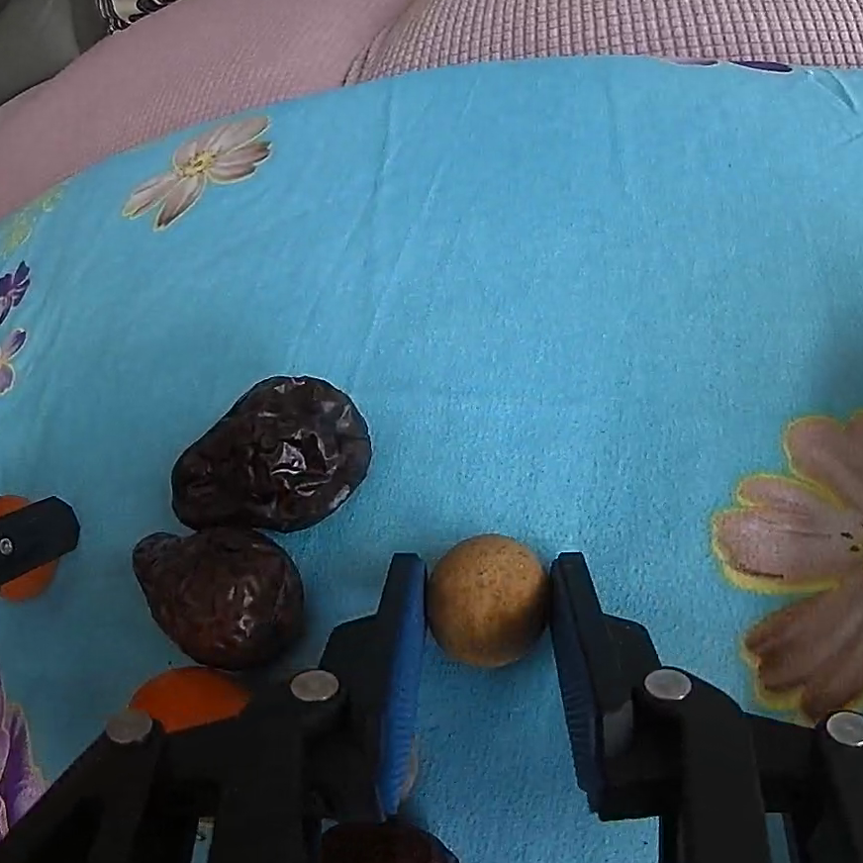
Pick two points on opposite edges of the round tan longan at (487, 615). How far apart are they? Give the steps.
True span ≈ 2.7 cm
Edges: (487, 533), (487, 669)
Span in pixels = 669 − 533 = 136 px
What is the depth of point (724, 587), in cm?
11.4
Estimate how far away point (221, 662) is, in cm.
11.7
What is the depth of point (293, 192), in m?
0.223
